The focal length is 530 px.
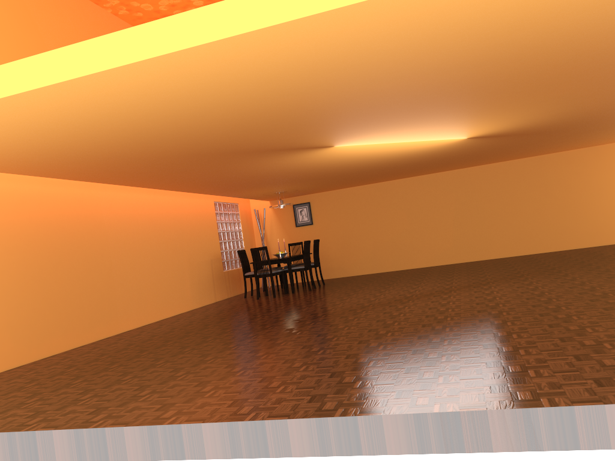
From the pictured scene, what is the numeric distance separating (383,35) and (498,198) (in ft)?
25.1

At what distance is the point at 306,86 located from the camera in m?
3.29

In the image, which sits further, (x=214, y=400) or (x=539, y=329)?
(x=539, y=329)

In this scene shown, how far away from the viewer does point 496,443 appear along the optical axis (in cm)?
209

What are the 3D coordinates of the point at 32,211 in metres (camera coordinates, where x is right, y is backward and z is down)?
(-2.76, -5.36, -0.19)

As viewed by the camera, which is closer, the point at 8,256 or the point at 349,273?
the point at 8,256

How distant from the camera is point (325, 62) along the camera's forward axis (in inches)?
114

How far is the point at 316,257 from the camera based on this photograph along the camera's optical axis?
9.21 m

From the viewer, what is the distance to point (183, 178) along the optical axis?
6268 millimetres

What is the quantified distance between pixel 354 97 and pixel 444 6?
53.8 inches

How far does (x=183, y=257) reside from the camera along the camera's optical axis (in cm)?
807

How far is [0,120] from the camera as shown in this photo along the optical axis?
312 centimetres

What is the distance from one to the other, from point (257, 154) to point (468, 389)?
3.57 m

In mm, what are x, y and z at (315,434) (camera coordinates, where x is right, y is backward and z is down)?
(35, -2299, 883)

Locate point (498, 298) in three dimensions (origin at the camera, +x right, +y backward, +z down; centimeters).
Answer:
(177, -495, 63)

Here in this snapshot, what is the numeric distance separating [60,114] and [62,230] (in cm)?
290

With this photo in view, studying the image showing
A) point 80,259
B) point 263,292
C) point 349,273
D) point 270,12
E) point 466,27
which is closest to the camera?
point 270,12

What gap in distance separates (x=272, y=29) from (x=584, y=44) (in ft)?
6.74

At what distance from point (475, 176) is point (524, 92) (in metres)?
5.57

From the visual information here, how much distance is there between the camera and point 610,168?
29.9 ft

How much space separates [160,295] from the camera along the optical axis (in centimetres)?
733

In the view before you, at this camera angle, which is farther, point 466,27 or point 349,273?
point 349,273

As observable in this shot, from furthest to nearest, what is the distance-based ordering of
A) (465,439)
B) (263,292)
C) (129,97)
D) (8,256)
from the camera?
(263,292)
(8,256)
(129,97)
(465,439)
